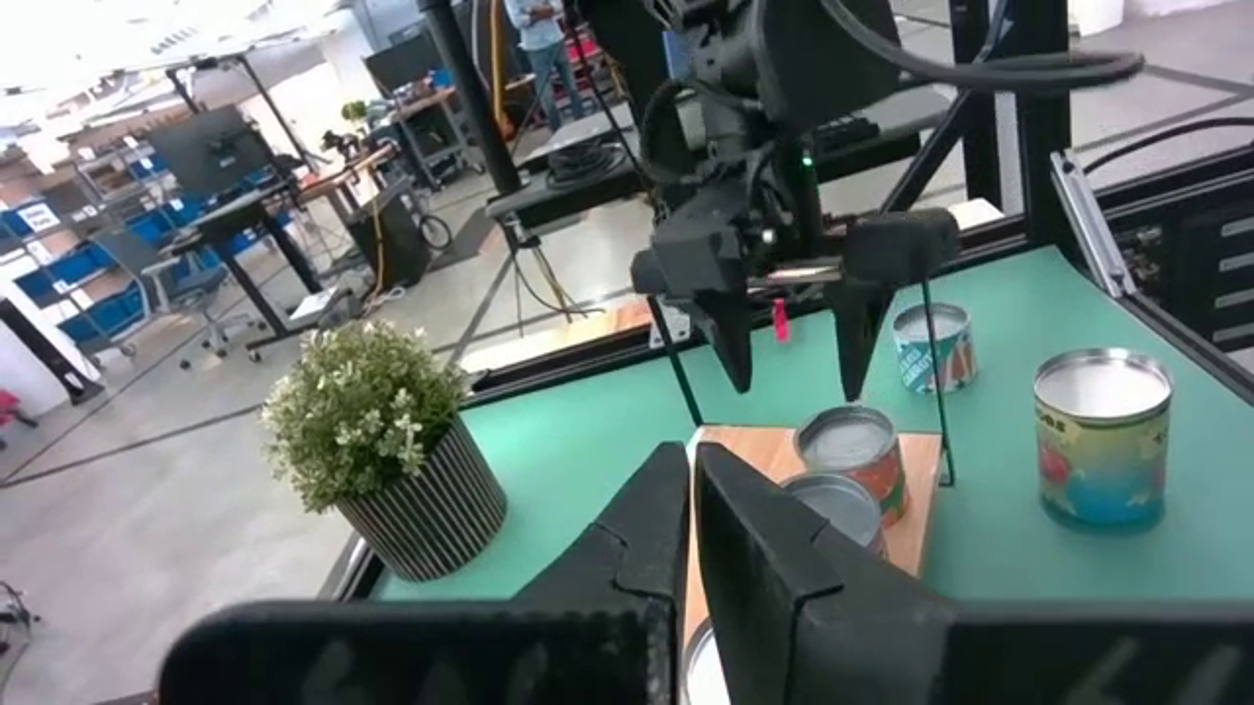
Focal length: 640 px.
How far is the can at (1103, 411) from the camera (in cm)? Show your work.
True size: about 10.7 cm
Edges: (1103, 349), (1103, 523)
Apparent size = 523 - 349 = 174 px
Depth = focal length * true size / apparent size = 640 * 10.7 / 174 = 39.4 cm
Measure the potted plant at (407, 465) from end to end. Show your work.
True size: about 22.9 cm
Edges: (301, 359), (485, 543)
Apparent size = sqrt((485 - 301)^2 + (543 - 359)^2) = 260 px
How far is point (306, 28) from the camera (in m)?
4.648
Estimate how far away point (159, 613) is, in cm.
227.8
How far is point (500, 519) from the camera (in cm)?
61.2
